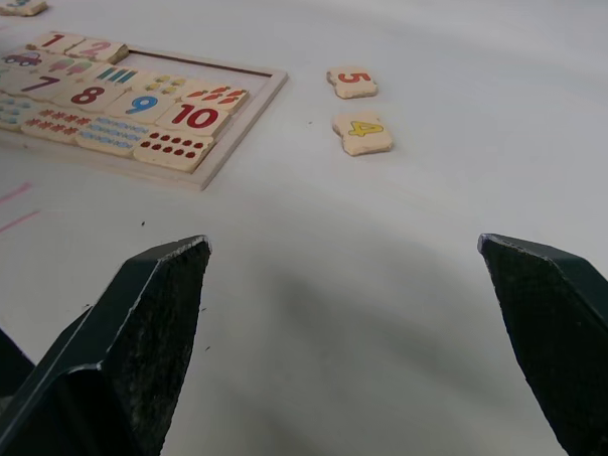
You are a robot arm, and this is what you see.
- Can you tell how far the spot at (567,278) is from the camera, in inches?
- 2.7 inches
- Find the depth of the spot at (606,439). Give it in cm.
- 6.1 centimeters
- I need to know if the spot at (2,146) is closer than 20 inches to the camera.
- yep
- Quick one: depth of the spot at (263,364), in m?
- 0.133 meters
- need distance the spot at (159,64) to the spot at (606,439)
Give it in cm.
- 30.1 centimeters
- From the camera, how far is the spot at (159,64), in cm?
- 27.5 centimeters
